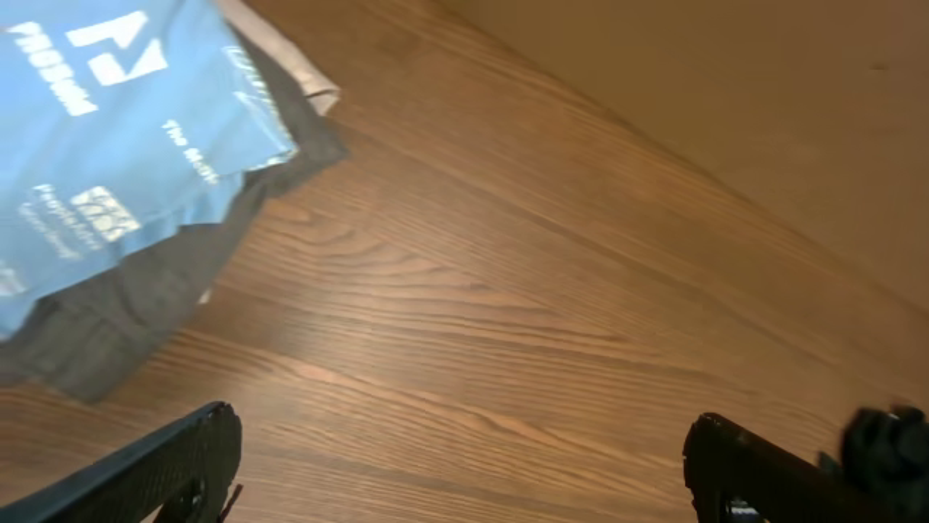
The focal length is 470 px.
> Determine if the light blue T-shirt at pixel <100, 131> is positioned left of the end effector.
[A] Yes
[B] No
[A] Yes
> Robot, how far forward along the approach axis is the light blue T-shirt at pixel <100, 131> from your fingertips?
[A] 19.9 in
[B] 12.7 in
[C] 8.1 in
[C] 8.1 in
